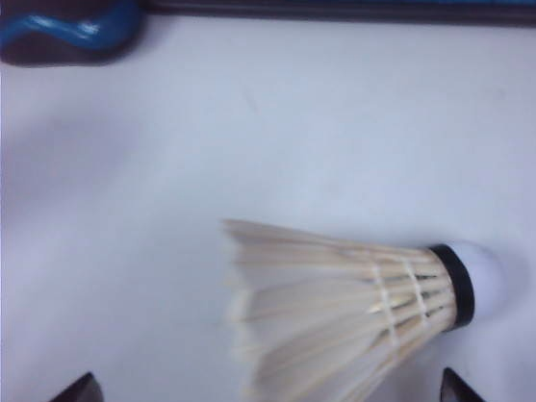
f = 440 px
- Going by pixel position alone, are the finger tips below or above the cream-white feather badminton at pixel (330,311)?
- below
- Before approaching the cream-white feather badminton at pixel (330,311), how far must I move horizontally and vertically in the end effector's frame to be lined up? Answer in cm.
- 1.4 centimeters right; 2.6 centimeters down
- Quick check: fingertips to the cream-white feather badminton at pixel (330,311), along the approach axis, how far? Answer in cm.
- 4.6 centimeters
